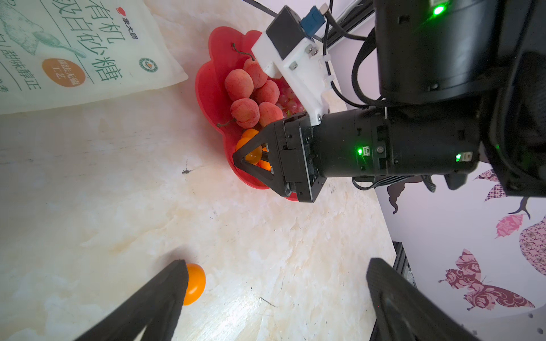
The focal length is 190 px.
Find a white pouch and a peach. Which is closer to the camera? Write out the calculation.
White pouch: at (82, 51), depth ≈ 17.5 cm
Peach: at (239, 84), depth ≈ 26.6 cm
Compare the depths: 17.5 < 26.6
Closer to the camera: white pouch
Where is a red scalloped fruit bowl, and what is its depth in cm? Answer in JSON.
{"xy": [215, 102], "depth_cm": 24.8}
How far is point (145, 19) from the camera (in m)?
0.22
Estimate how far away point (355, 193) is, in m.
0.53
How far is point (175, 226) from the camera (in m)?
0.20
